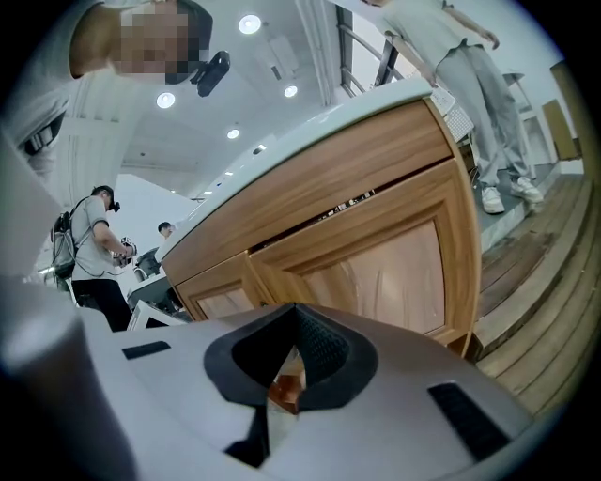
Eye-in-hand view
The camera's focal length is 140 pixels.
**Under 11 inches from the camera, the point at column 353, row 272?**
yes

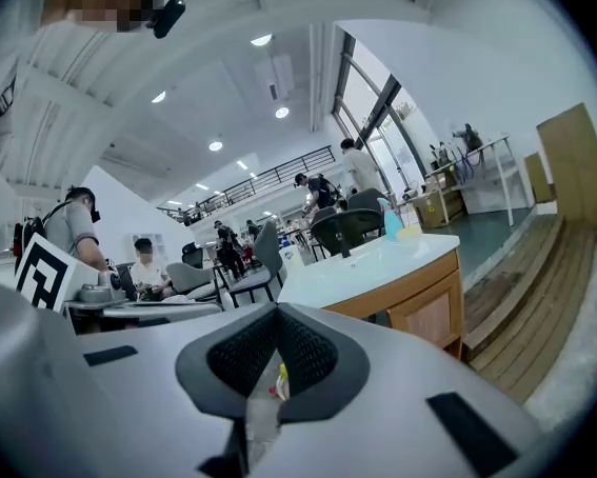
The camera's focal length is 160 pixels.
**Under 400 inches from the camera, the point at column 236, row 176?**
yes

